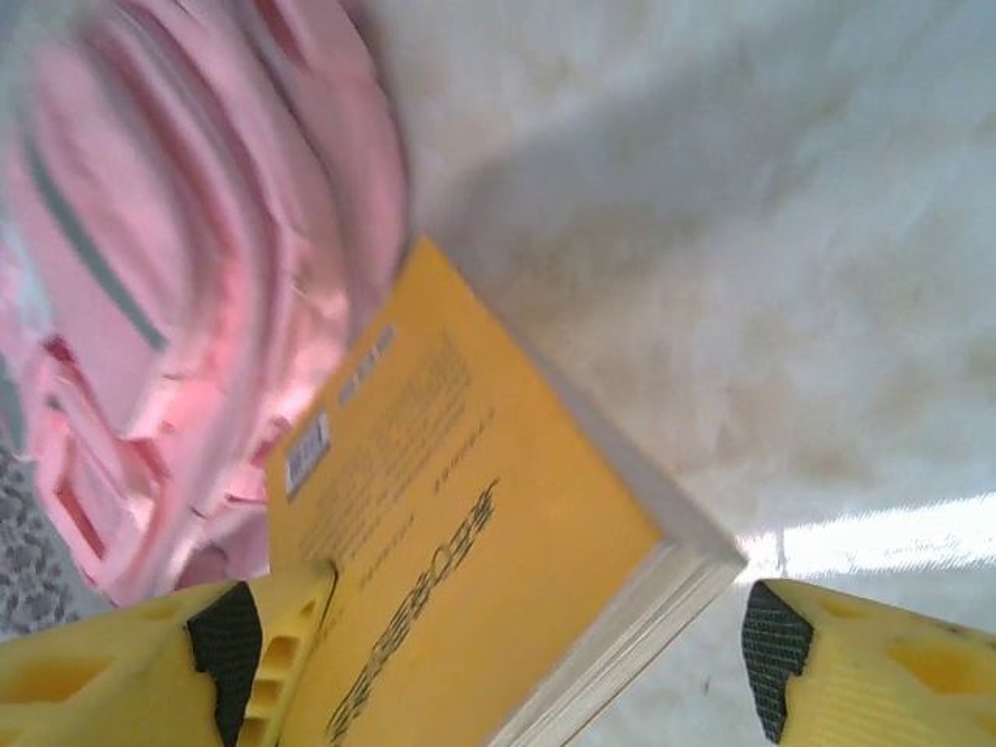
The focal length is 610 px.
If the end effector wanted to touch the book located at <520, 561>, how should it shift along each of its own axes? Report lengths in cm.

0.5 centimetres to the right, 2.6 centimetres down, 4.0 centimetres forward.

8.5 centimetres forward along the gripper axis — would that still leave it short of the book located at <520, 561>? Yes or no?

No.

